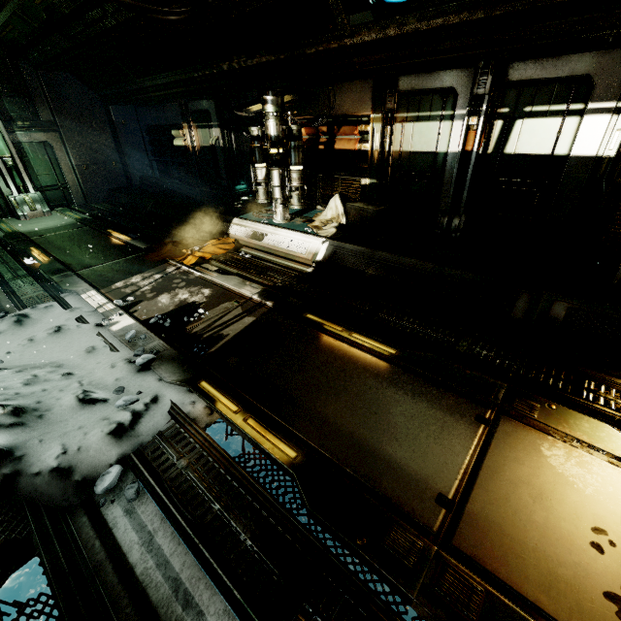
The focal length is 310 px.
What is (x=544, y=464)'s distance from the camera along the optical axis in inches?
97.0

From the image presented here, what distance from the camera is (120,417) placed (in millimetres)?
2785

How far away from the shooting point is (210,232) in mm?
7945

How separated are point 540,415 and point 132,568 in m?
3.39

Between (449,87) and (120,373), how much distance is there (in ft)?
21.6

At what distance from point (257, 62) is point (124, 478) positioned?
7.25 meters

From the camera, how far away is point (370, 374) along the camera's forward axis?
340 cm

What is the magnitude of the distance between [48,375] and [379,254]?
475 cm

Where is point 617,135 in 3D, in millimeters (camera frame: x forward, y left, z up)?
(4262, -4215, 2404)

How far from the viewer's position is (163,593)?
6.07 ft

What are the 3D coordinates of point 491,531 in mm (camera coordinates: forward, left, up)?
(2076, -1210, -1476)

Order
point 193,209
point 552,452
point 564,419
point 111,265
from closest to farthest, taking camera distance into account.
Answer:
point 552,452, point 564,419, point 111,265, point 193,209

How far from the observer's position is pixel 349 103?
6.46m

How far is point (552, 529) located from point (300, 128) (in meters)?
6.51

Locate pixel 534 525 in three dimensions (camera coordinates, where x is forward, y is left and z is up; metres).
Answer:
(2.10, -1.51, -1.45)

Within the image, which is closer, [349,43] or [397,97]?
[349,43]

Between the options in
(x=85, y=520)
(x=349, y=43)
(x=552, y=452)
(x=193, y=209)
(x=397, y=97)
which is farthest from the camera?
(x=193, y=209)

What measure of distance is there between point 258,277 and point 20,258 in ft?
18.2

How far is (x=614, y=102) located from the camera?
4156 mm

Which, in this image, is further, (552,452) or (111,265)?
(111,265)

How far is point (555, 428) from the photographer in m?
2.69

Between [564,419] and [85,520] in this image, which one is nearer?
[85,520]

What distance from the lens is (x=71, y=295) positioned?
17.2ft
